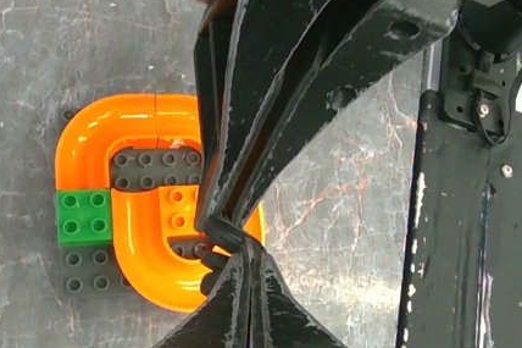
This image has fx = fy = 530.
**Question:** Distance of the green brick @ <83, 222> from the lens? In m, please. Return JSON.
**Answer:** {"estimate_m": 0.314}

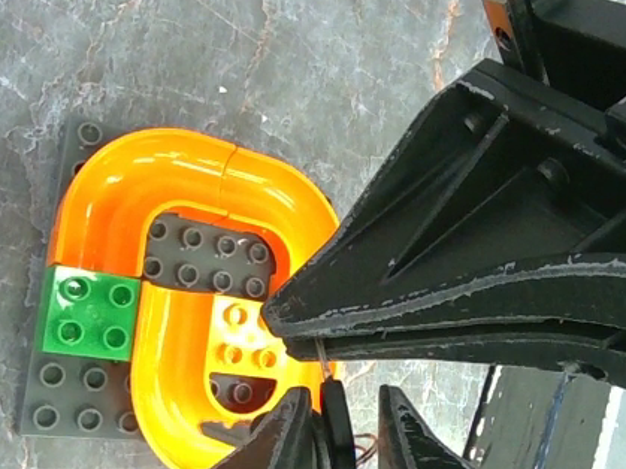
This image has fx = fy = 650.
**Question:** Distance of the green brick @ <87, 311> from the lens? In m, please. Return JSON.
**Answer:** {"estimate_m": 0.235}

